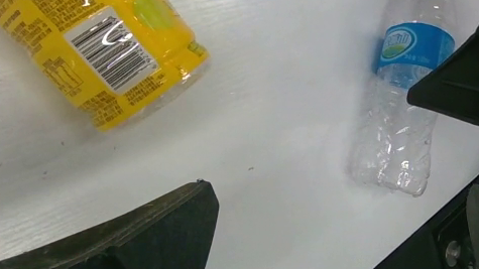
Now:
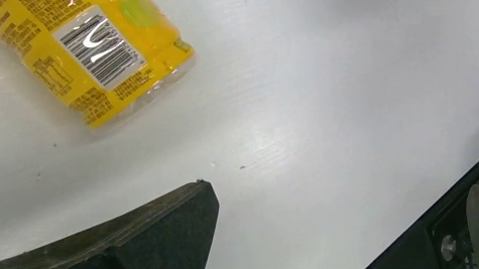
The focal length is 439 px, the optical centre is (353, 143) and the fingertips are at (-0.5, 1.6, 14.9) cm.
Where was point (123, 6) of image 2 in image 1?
[138, 7]
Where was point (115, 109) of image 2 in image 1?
[125, 113]
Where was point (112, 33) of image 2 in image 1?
[125, 36]
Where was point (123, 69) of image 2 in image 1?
[135, 73]
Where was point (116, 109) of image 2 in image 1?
[126, 114]
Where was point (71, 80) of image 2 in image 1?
[81, 82]
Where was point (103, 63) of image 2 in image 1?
[114, 67]
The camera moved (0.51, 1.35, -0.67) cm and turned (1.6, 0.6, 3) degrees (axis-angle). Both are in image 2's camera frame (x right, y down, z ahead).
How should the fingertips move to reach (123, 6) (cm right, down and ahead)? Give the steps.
Same point in image 1: (138, 7)
Lens distortion: small
Without the rotation = (138, 7) rotated by (-1.6, -0.6, -3) degrees = (127, 31)
Parallax in y = 31 - 6 = 25 px
Pixels from centre = 31 - 143 = -112 px
Depth = (focal length * move down - pixels from centre * move ahead) / parallax = (439 * 1.35 - (-112) * (-0.67)) / 25 = (592.65 - 75.04) / 25 = 517.61 / 25 = 20.7 cm
Right of the camera ≈ -11.0 cm
Down from the camera ≈ -6.5 cm
Offset = (right, down, depth) - fingertips = (-11.0, -6.5, 20.7) - (-0.5, 1.6, 14.9) = (-10.5, -8.1, 5.8) cm
If I closed now, would that point be between the fingertips? no
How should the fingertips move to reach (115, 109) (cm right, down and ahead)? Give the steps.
Same point in image 1: (125, 113)
Lens distortion: small
Without the rotation = (125, 113) rotated by (-1.6, -0.6, -3) degrees = (118, 137)
Parallax in y = 137 - 109 = 28 px
Pixels from centre = 137 - 143 = -6 px
Depth = (focal length * move down - pixels from centre * move ahead) / parallax = (439 * 1.35 - (-6) * (-0.67)) / 28 = (592.65 - 4.02) / 28 = 588.63 / 28 = 21.0 cm
Right of the camera = (x - centre x) * depth / focal length = (115 - 353) * 21.0 / 439 = -11.4 cm
Down from the camera = (y - centre y) * depth / focal length = (109 - 143) * 21.0 / 439 = -1.6 cm
Offset = (right, down, depth) - fingertips = (-11.4, -1.6, 21.0) - (-0.5, 1.6, 14.9) = (-10.9, -3.2, 6.1) cm
If I closed now, would that point be between the fingertips? no
